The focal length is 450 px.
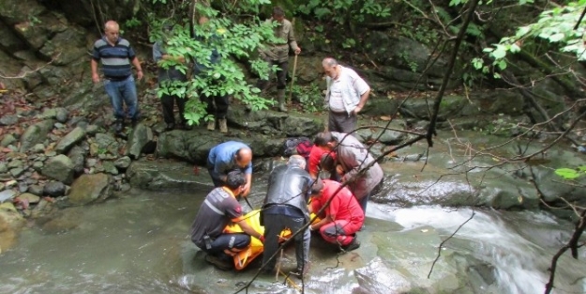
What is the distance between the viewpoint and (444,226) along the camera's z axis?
6945 millimetres

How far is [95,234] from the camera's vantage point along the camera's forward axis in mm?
6234

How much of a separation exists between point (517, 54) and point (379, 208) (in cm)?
710

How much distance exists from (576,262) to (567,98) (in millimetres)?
6199

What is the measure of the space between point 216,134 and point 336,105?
2585 mm

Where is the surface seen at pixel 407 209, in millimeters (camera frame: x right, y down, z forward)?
(1883, 1034, 7441)

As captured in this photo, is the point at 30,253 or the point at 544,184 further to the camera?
the point at 544,184

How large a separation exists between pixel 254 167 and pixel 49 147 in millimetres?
3539

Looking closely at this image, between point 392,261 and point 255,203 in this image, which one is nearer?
point 392,261

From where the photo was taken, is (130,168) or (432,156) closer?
(130,168)

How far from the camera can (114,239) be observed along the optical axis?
6.11 metres

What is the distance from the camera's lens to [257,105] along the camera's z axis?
281 inches

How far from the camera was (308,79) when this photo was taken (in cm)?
1081

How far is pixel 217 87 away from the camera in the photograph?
22.3 feet

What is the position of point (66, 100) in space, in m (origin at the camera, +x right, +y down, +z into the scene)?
(-4.34, -0.88, 8.64)

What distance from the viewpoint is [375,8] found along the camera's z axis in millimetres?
11344

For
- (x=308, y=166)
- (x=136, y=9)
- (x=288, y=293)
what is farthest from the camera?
(x=136, y=9)

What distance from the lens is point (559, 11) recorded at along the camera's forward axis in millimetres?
2945

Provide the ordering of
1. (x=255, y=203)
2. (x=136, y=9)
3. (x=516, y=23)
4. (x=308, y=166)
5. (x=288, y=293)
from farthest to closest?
(x=516, y=23) → (x=136, y=9) → (x=255, y=203) → (x=308, y=166) → (x=288, y=293)

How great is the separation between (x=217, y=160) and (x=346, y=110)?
2172 mm

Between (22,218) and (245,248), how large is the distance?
12.2 ft

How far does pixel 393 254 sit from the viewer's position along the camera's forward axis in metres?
5.46

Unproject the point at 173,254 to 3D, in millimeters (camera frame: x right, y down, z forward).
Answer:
(-1477, 1326, 5609)
